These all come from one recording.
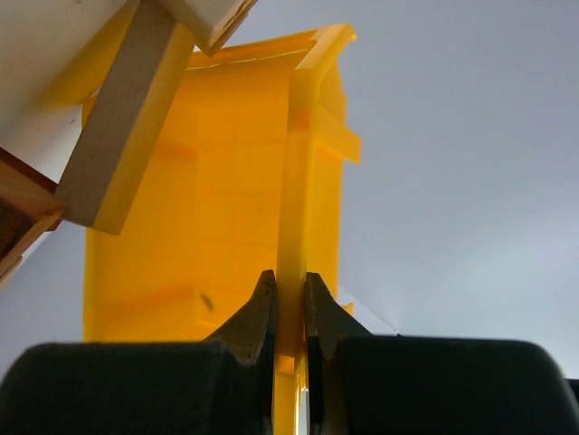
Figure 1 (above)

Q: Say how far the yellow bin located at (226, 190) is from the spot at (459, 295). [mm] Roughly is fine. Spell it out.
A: Five hundred eighty millimetres.
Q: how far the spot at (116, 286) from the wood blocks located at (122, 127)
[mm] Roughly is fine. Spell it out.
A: Eighty-five millimetres.
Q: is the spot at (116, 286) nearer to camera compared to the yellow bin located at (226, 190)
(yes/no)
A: Yes.
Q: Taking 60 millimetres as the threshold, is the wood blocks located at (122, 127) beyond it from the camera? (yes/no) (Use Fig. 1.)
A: Yes.
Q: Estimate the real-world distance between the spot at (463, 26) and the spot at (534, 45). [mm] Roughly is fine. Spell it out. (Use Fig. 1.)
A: Eighty-five millimetres.
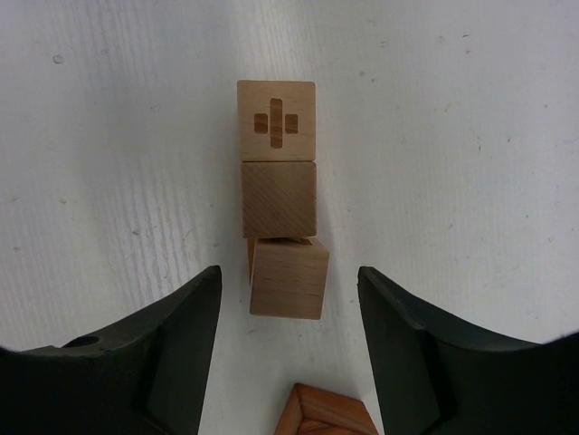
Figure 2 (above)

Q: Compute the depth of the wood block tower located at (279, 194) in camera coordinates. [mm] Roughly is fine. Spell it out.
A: One hundred thirty-seven millimetres.
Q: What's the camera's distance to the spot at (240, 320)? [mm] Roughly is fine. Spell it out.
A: One hundred eighty-six millimetres.
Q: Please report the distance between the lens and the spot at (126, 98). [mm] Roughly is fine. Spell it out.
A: One hundred sixty-five millimetres.
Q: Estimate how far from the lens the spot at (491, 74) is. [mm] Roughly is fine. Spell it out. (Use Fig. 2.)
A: One hundred eighty-three millimetres.
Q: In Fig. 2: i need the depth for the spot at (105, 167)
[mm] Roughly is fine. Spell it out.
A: One hundred sixty-eight millimetres.
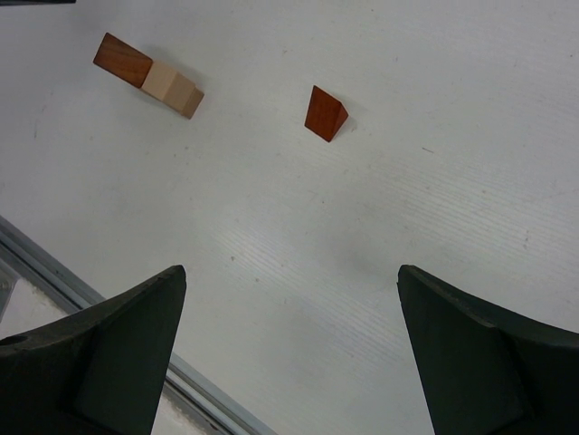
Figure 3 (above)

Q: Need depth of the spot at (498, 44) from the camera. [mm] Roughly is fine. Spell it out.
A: Two hundred sixty-two millimetres.
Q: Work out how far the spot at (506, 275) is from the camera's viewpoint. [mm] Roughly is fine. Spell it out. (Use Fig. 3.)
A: Two hundred fifty-two millimetres.
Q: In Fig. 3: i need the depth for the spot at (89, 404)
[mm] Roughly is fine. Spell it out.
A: Seventy-nine millimetres.
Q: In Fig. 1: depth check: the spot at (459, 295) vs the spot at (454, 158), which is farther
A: The spot at (459, 295).
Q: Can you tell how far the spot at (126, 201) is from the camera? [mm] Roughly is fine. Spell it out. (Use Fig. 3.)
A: Three hundred seventy-seven millimetres.
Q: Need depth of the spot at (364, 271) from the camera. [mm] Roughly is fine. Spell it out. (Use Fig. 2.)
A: One hundred thirty-six millimetres.
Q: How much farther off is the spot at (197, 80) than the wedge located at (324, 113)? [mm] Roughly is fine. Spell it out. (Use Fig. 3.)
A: Sixty-four millimetres.
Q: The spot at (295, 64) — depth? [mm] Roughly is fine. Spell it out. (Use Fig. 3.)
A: Three hundred nineteen millimetres.
